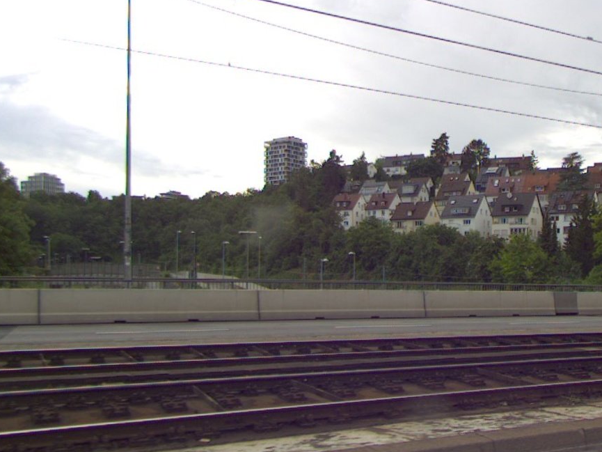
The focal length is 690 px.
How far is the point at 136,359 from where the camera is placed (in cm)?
1009

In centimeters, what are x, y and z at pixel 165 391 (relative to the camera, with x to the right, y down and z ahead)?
(-152, 180, 785)

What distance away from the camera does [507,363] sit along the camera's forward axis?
390 inches

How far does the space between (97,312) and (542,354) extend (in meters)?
12.4

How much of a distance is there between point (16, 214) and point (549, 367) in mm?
31419

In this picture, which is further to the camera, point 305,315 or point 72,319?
point 305,315

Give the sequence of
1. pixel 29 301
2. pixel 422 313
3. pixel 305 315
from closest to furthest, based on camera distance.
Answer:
pixel 29 301 < pixel 305 315 < pixel 422 313

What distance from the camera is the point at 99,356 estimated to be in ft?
37.1

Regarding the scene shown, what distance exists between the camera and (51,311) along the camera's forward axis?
61.6 ft

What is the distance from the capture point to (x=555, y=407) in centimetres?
741

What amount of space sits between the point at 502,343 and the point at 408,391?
205 inches

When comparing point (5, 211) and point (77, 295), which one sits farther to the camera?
point (5, 211)

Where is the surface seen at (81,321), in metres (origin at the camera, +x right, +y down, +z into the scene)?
(-5.75, 2.46, 18.75)

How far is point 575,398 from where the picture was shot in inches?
311

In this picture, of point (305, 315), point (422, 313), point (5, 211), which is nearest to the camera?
point (305, 315)

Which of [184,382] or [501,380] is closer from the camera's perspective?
[184,382]

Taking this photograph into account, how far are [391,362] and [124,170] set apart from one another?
14.5 meters

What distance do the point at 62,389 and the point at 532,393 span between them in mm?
5394

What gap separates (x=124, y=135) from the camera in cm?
2248

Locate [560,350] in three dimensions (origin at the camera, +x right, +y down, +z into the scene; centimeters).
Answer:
(463, 213, 1168)

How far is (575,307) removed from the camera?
26.1 metres

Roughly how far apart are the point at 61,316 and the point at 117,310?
1415 mm

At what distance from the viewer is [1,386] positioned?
8013mm
